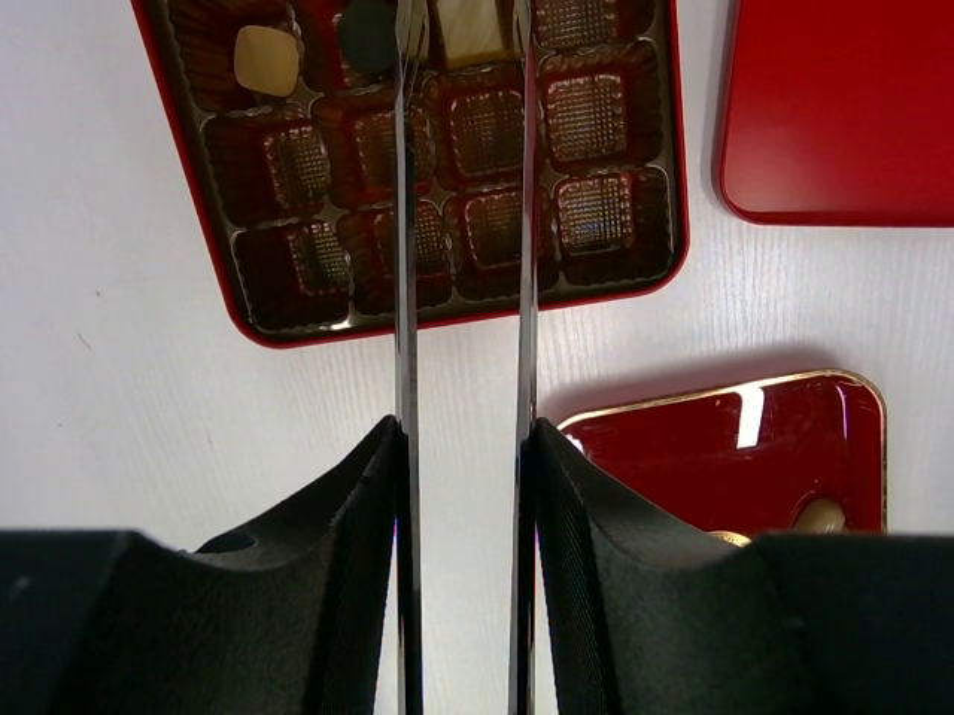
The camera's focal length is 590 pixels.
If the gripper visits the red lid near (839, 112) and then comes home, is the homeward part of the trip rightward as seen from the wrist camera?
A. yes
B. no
B

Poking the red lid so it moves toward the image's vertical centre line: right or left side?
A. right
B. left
A

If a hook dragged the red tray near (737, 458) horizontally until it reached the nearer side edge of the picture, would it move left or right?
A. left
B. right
B

